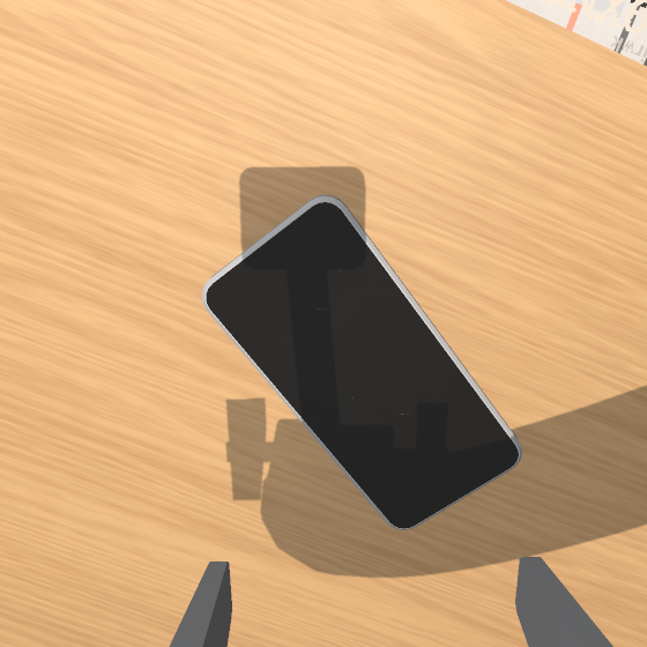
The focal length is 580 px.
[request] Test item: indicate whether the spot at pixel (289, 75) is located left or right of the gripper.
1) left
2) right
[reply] 1) left
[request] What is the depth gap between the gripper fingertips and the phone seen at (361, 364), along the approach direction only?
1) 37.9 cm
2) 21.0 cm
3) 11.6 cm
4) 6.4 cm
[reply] 3) 11.6 cm
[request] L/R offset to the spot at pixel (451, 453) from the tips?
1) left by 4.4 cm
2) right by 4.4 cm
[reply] 2) right by 4.4 cm
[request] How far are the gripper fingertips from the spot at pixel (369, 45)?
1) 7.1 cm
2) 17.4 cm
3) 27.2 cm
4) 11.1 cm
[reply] 2) 17.4 cm
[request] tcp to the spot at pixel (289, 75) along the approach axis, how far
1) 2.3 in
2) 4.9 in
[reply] 2) 4.9 in
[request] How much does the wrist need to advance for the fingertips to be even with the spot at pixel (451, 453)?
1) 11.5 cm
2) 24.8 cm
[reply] 1) 11.5 cm
